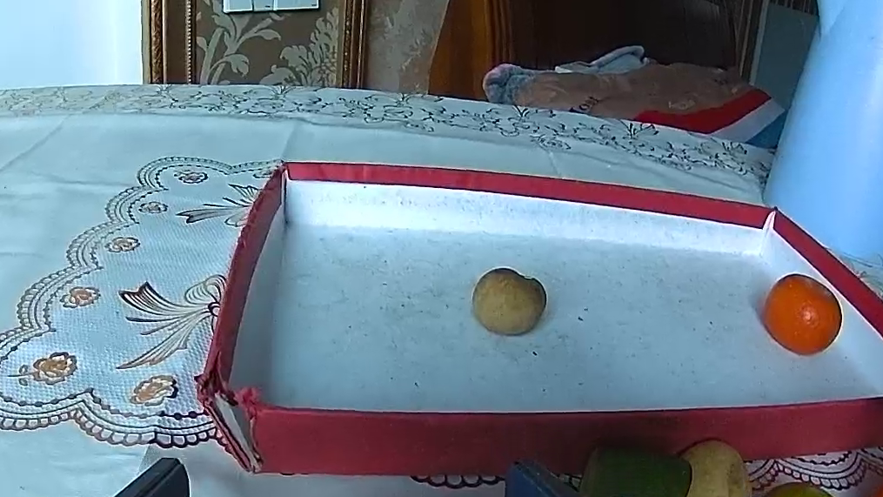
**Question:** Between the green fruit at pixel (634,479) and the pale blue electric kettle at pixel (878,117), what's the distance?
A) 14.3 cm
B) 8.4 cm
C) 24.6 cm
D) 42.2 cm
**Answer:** D

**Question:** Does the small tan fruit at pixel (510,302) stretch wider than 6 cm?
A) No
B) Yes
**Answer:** A

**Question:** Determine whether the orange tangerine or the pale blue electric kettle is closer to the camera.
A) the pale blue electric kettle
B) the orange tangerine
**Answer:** B

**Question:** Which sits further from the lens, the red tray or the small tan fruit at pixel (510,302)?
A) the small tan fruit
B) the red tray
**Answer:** A

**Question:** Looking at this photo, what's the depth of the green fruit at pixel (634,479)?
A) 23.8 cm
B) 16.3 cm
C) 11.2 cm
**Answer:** B

